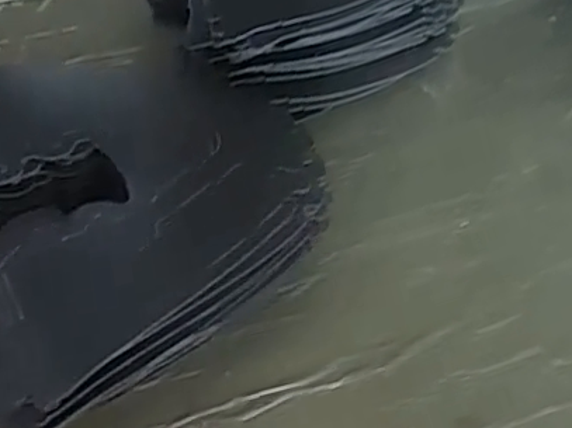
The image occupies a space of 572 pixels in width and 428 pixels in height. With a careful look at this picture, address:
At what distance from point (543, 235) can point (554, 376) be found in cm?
11.4

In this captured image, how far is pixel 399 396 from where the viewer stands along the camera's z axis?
18.22 inches

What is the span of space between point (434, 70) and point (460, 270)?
0.205 m

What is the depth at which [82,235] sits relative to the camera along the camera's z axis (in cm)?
42.5

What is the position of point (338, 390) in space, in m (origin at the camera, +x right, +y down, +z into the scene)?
(0.028, 0.099, 0.459)

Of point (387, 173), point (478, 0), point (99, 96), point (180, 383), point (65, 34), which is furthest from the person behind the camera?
point (478, 0)

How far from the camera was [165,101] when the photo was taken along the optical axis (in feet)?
1.712

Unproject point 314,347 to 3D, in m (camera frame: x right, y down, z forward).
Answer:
(0.016, 0.078, 0.476)

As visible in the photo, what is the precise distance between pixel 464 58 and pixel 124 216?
38.3cm

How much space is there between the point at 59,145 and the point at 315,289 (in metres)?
0.182

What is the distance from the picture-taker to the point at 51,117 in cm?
48.6

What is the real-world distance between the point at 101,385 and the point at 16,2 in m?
0.441

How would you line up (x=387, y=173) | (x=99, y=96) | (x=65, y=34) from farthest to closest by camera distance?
(x=65, y=34) > (x=387, y=173) > (x=99, y=96)

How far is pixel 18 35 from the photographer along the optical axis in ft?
2.115

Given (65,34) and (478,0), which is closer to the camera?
(65,34)

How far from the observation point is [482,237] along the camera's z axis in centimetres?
55.6

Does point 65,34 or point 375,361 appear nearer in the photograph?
point 375,361

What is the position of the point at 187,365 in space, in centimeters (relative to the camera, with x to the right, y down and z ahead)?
(-5.6, 8.6, 45.5)

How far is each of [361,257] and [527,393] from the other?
125 mm

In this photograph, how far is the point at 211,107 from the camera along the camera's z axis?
522mm

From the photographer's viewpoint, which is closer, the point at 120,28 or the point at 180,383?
the point at 180,383

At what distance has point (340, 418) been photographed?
1.466 feet

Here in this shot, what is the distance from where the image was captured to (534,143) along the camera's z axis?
24.75 inches
